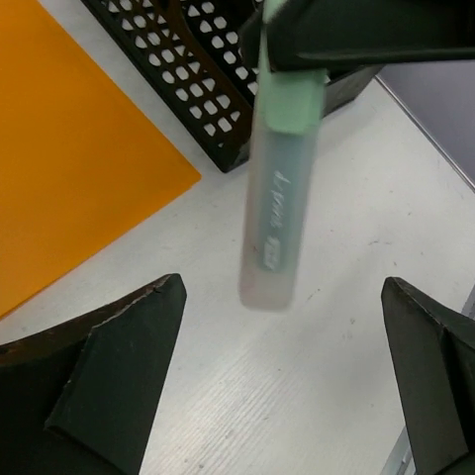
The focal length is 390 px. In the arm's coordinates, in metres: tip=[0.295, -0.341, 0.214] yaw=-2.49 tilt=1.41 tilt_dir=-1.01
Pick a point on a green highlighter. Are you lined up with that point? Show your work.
Green highlighter: pixel (290, 98)
Spot straight below the gripper: (272, 291)
Offset right in the image: about -0.021 m (measured in the arm's xy plane; from this camera angle, the point appears right of the landing spot)
Offset up in the image: about 0.045 m
Image right, in the arm's axes = (cos(yaw), sin(yaw)) = (cos(-2.49), sin(-2.49)) = (-0.795, -0.606)
Image up, in the arm's axes = (-sin(yaw), cos(yaw)) = (0.606, -0.795)
Move = offset right * image right + offset up * image up = -0.021 * (-0.795, -0.606) + 0.045 * (0.606, -0.795) = (0.044, -0.023) m
New position = tip + move = (0.295, -0.341) + (0.044, -0.023) = (0.339, -0.364) m
Length of the move = sqrt(0.044^2 + (-0.023)^2) = 0.050 m
Lined up (within 0.02 m)? 0.050 >= 0.02, so no
